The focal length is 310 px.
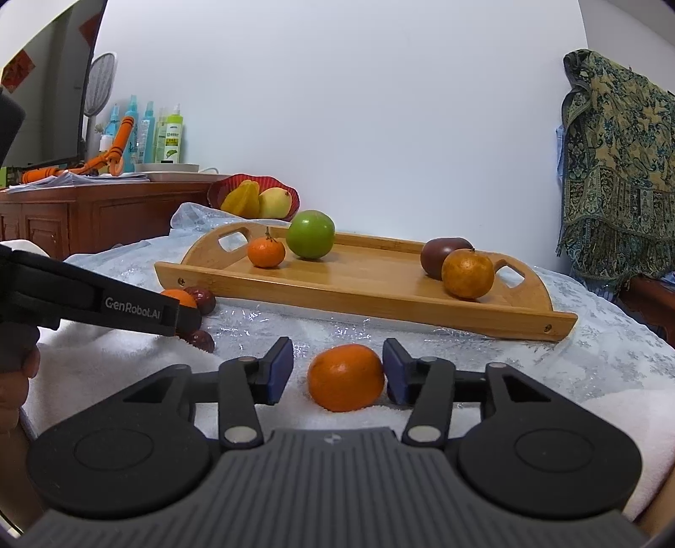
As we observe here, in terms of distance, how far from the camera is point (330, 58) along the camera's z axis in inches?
28.72

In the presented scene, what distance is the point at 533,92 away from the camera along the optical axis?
635 millimetres

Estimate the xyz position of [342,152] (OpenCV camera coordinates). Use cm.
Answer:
(2.0, -30.9, 79.1)

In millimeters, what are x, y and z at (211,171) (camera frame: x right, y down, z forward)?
(-369, -294, 862)

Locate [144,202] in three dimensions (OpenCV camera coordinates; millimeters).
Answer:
(-361, -127, 509)

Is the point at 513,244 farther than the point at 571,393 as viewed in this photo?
Yes

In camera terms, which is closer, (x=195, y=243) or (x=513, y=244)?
(x=195, y=243)

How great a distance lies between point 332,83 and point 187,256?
0.693 m

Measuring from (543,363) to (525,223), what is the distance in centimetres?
66.9

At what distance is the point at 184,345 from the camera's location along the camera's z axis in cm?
17.0

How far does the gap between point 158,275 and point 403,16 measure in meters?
0.894

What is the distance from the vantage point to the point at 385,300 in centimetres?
23.3

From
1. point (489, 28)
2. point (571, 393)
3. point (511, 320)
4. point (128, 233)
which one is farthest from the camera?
point (489, 28)

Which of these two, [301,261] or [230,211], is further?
[230,211]

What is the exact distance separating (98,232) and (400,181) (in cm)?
69.3

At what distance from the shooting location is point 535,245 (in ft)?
2.415

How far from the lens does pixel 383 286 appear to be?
0.313 m

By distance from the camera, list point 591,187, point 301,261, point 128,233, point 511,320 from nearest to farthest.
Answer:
point 511,320, point 301,261, point 128,233, point 591,187

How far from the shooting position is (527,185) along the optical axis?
70.5cm

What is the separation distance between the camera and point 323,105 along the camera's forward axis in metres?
0.768

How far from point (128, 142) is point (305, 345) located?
27.66 inches

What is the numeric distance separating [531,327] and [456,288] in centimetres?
8.3

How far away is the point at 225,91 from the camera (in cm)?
80.6
